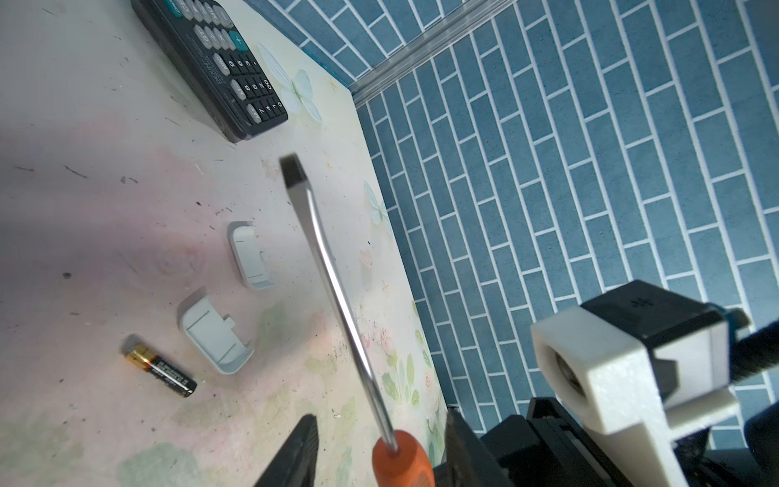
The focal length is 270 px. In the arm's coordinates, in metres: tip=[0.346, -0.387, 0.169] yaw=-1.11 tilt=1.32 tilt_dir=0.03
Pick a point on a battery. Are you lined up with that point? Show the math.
Battery: at (144, 357)
Going straight down, the gripper lands at: (144, 446)
Offset right in the picture ≈ -0.022 m
Offset up in the picture ≈ 0.040 m
Picture right, in the arm's axes = (cos(yaw), sin(yaw)) = (cos(-1.11), sin(-1.11)) = (0.445, -0.896)
Picture up, in the arm's axes = (-sin(yaw), cos(yaw)) = (0.896, 0.445)
Move = offset right * picture right + offset up * picture up = -0.022 * (0.445, -0.896) + 0.040 * (0.896, 0.445) = (0.026, 0.038) m
Goal = tip + move = (0.346, -0.387) + (0.026, 0.038) = (0.372, -0.349) m
Length of the move = sqrt(0.026^2 + 0.038^2) = 0.046 m
Lined up (within 0.02 m)? 0.046 >= 0.02, so no
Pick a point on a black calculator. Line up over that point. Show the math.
Black calculator: at (193, 31)
Going straight down, the gripper lands at: (144, 446)
Offset right in the picture ≈ -0.098 m (measured in the arm's xy plane; from this camera angle, the point appears right of the landing spot)
Offset up in the picture ≈ 0.282 m
Picture right, in the arm's axes = (cos(yaw), sin(yaw)) = (cos(-1.11), sin(-1.11)) = (0.445, -0.896)
Picture up, in the arm's axes = (-sin(yaw), cos(yaw)) = (0.896, 0.445)
Move = offset right * picture right + offset up * picture up = -0.098 * (0.445, -0.896) + 0.282 * (0.896, 0.445) = (0.209, 0.213) m
Goal = tip + move = (0.346, -0.387) + (0.209, 0.213) = (0.555, -0.174) m
Length of the move = sqrt(0.209^2 + 0.213^2) = 0.298 m
Lined up before moving (within 0.02 m)? 0.298 >= 0.02, so no
